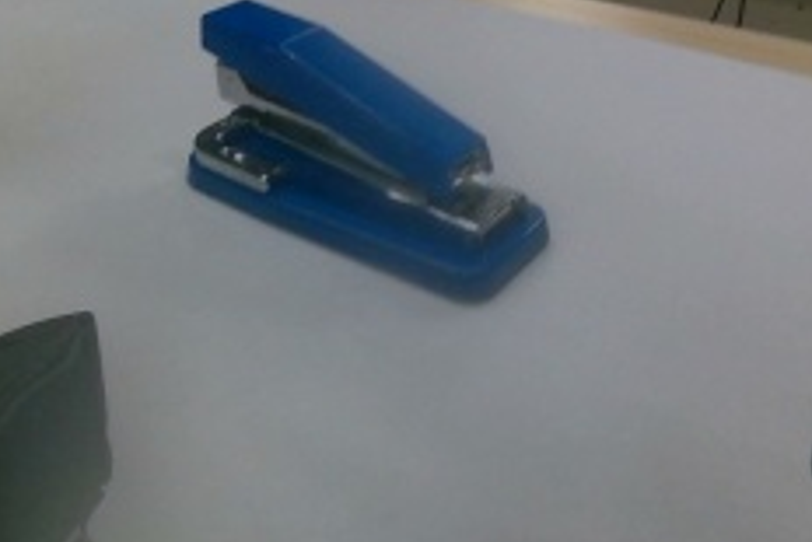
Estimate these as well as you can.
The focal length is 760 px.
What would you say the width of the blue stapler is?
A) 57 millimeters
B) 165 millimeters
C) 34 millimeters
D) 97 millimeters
A)

